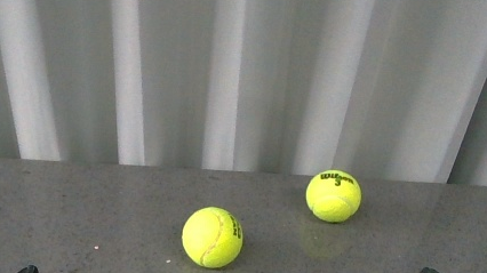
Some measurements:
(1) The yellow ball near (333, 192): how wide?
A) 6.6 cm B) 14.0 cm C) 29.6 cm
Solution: A) 6.6 cm
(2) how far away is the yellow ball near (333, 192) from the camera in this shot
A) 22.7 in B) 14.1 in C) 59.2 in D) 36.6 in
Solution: A) 22.7 in
